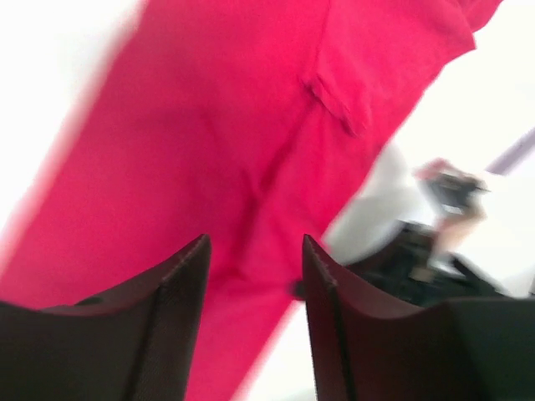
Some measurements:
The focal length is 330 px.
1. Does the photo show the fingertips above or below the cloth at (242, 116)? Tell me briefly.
In the photo, the fingertips are below the cloth at (242, 116).
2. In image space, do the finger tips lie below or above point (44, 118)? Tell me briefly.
The finger tips appear below point (44, 118) in the photo.
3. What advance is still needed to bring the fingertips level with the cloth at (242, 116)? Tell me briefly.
About 4.5 inches, forward only.
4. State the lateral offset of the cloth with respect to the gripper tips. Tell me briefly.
Close to 0.5 inches left.
